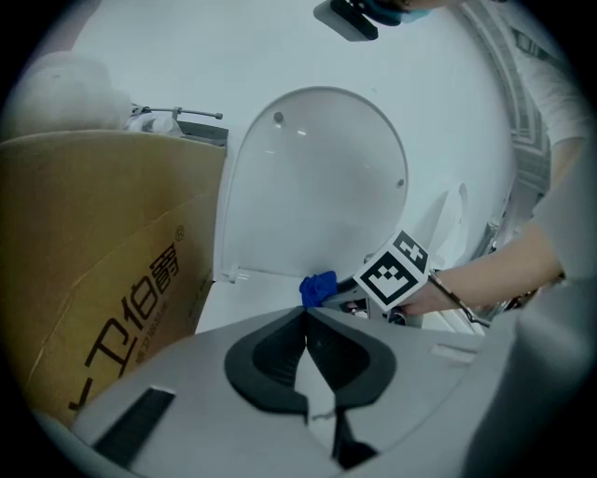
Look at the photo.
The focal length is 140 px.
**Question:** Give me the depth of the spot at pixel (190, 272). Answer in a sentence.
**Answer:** Along the camera's viewing axis, the spot at pixel (190, 272) is 32.4 centimetres out.

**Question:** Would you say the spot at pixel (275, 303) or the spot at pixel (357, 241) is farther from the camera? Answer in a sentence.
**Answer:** Of the spot at pixel (275, 303) and the spot at pixel (357, 241), the one farther from the camera is the spot at pixel (357, 241).

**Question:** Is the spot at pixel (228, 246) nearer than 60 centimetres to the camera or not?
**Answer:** Yep

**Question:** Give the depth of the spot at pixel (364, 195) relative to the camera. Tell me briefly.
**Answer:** The spot at pixel (364, 195) sits 26.4 centimetres from the camera.

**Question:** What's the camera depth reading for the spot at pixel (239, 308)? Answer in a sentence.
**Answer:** From the lens, the spot at pixel (239, 308) is about 22.5 centimetres away.

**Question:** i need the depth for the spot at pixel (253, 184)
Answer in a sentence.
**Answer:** The estimated depth of the spot at pixel (253, 184) from the camera is 21.9 centimetres.

